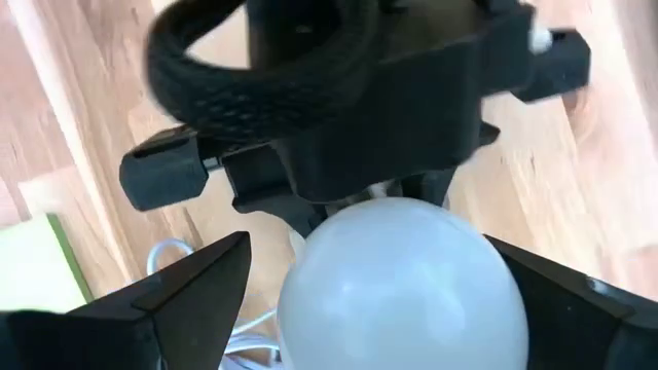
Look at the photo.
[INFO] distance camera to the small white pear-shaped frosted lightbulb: 7 cm
